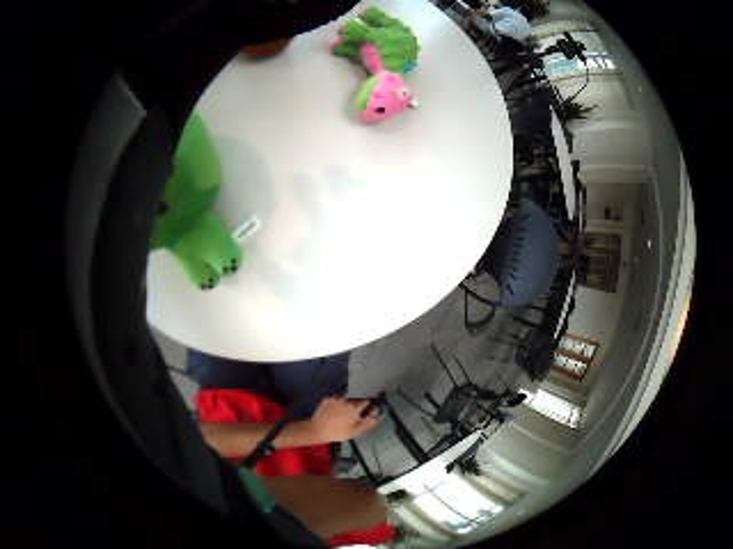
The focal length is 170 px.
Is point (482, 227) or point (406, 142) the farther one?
point (482, 227)

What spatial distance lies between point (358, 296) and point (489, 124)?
525 millimetres

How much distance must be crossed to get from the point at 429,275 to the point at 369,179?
0.583 feet

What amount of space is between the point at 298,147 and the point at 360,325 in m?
0.258

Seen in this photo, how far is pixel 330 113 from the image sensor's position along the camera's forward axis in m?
0.182

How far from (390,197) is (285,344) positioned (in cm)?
25.4

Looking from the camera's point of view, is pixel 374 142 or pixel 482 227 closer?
pixel 374 142

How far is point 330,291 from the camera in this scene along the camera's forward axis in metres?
0.223

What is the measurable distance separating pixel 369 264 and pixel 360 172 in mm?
125

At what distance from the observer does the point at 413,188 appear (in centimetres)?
24.7

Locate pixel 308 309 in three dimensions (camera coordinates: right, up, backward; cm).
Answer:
(-8.4, -6.0, -21.5)

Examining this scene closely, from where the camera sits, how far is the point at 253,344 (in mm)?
195

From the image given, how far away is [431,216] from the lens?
266 millimetres

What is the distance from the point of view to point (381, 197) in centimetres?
23.0

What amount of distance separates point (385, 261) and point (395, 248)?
2.4cm

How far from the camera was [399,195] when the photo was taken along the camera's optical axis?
0.787 feet

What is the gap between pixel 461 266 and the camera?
31.2 centimetres

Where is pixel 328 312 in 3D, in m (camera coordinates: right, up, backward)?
(-0.059, -0.065, -0.225)

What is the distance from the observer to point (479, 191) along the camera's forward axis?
309mm

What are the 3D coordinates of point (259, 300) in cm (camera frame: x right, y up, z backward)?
(-14.2, -4.7, -19.3)

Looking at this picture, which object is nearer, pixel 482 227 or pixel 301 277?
pixel 301 277
